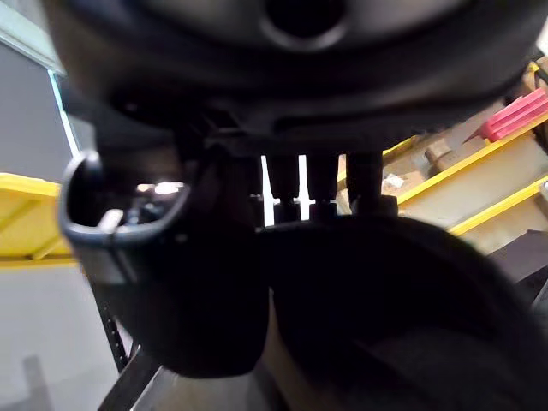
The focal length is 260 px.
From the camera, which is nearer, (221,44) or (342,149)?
(221,44)

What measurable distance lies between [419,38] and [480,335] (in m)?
0.057

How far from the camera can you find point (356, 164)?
0.116 metres

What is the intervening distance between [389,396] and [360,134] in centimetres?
6.0

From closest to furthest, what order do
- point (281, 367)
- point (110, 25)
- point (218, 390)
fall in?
1. point (110, 25)
2. point (281, 367)
3. point (218, 390)

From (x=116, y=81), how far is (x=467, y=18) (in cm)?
6.2

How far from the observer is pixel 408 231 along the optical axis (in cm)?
5.6

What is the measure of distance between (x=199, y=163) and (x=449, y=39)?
1.98 inches

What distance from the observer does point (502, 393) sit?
0.052 metres

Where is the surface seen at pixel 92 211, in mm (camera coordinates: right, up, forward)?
(-35, 0, 49)

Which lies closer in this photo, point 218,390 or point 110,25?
point 110,25

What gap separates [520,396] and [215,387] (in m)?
0.094

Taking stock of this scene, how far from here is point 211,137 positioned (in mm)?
58

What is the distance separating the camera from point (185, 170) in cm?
5.1

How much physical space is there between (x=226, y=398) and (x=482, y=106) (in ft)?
0.385

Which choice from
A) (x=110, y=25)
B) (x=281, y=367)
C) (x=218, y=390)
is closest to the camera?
(x=110, y=25)

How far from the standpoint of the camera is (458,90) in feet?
0.175

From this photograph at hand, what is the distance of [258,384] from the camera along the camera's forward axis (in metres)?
0.074

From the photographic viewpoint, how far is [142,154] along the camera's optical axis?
2.17 inches

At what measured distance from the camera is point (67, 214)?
4.5 centimetres

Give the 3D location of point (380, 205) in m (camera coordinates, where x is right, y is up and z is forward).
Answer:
(0.046, 0.002, 0.118)

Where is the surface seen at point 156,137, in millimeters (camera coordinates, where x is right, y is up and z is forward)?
(-26, 15, 55)

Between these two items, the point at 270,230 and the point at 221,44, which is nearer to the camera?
the point at 221,44
